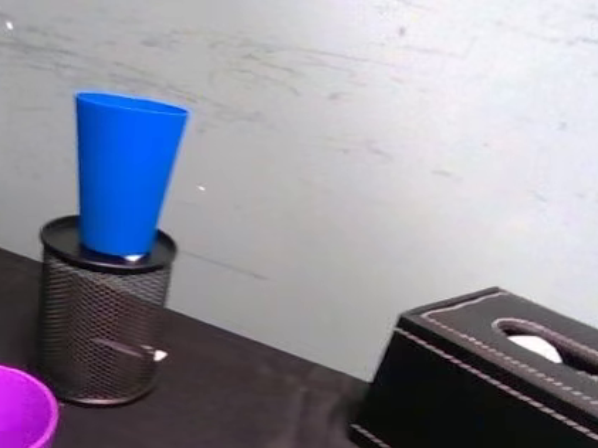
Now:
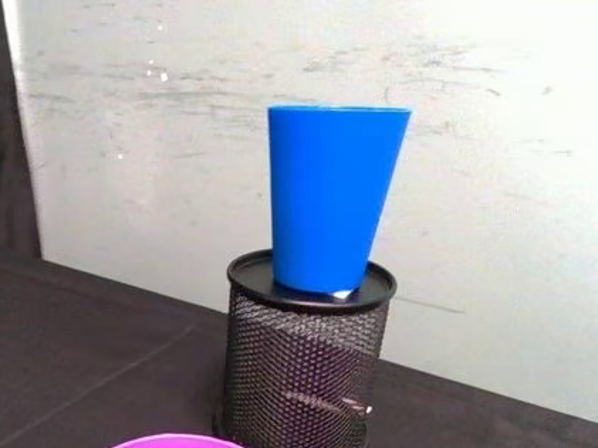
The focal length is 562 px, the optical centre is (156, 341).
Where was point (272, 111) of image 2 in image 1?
[78, 99]
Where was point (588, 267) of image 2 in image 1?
[355, 247]
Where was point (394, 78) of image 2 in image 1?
[218, 65]
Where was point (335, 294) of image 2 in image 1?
[128, 257]
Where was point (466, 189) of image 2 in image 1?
[271, 172]
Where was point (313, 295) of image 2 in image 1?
[110, 257]
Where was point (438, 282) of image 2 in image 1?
[246, 251]
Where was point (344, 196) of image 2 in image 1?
[134, 177]
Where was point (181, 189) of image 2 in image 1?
[24, 141]
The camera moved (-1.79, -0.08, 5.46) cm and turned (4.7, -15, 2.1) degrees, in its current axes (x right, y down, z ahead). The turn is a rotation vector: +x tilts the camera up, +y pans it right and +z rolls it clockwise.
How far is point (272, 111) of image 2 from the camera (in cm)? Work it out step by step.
In image 1: (78, 99)
Lens distortion: small
Without the rotation = (78, 99) rotated by (-4.7, 15, -2.1) degrees = (218, 153)
Shift in x = 218 - 272 = -54 px
Pixels from centre = 218 - 156 = 62 px
Depth = (focal length × move right - pixels from centre × move ahead) / shift = (562 × (-1.79) - 62 × 5.46) / (-54) = (-1005.98 - 338.52) / (-54) = -1344.5 / (-54) = 24.9 cm
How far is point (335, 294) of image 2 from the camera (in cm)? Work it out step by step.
In image 1: (128, 257)
Lens distortion: small
Without the rotation = (128, 257) rotated by (-4.7, 15, -2.1) degrees = (274, 301)
Shift in x = 274 - 335 = -61 px
Pixels from centre = 274 - 156 = 118 px
Depth = (focal length × move right - pixels from centre × move ahead) / shift = (562 × (-1.79) - 118 × 5.46) / (-61) = (-1005.98 - 644.28) / (-61) = -1650.26 / (-61) = 27.1 cm
